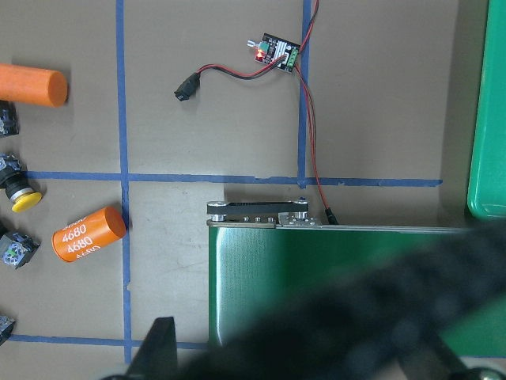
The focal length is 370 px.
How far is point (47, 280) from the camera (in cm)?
52.1
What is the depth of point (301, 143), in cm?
48.3
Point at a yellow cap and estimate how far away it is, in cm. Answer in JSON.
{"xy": [27, 201], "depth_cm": 47.7}
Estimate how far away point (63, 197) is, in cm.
50.5
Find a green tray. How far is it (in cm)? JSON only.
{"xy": [487, 178], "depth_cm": 47.5}
